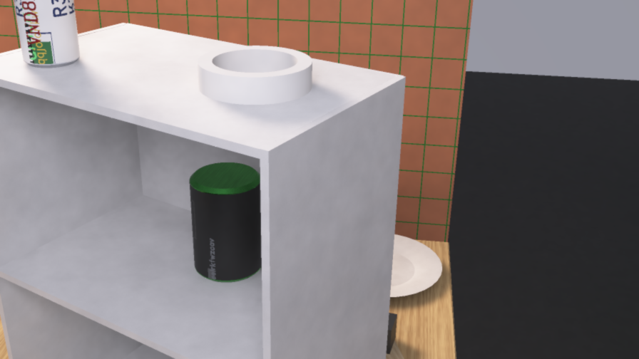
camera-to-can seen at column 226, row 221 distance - 747 millimetres
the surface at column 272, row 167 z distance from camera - 539 millimetres
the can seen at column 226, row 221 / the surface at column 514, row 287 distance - 2247 millimetres
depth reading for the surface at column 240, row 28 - 1387 millimetres
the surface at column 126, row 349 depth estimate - 1015 millimetres
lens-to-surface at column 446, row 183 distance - 1465 millimetres
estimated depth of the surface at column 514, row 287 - 2802 millimetres
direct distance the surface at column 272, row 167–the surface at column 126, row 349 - 582 millimetres
